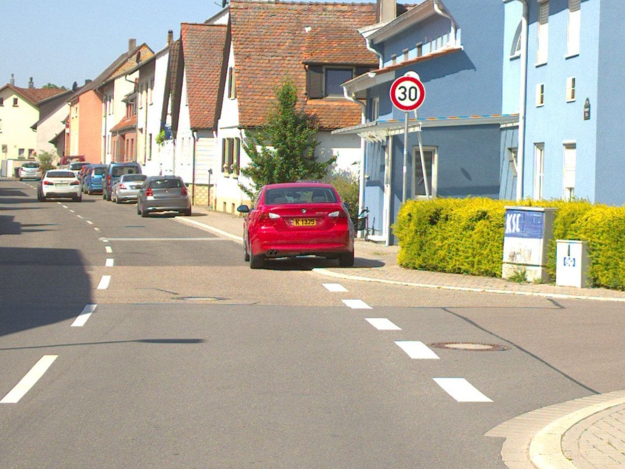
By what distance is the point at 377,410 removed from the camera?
467 inches

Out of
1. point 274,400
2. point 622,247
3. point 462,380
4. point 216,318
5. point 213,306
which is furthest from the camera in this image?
point 622,247

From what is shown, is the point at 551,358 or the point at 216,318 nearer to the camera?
the point at 551,358

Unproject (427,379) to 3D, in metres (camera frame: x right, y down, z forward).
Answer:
(0.91, 1.14, 13.87)

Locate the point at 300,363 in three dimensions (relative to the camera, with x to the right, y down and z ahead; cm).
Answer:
(-10, 108, 1477)

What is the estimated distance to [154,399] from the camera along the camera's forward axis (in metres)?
12.2

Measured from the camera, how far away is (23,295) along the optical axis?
22.3 metres

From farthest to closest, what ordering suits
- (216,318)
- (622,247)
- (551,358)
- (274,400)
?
(622,247)
(216,318)
(551,358)
(274,400)

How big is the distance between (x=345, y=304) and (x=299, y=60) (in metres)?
41.1

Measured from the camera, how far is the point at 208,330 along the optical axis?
1783 cm

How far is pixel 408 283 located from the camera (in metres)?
25.6

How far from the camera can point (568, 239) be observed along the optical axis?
2548 centimetres

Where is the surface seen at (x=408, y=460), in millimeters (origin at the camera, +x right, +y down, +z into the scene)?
(532, 1243, 9690)

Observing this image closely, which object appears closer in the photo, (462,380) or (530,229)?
(462,380)

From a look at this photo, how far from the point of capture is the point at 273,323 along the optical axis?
18751 millimetres

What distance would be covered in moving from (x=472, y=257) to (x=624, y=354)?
11071 mm

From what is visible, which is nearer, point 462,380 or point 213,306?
point 462,380

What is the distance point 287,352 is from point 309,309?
5129 mm

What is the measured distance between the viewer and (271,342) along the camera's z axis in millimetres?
16578

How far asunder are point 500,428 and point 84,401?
3036mm

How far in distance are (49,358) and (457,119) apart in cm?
2107

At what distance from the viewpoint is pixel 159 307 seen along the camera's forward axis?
2076 cm

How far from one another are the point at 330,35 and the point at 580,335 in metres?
45.5
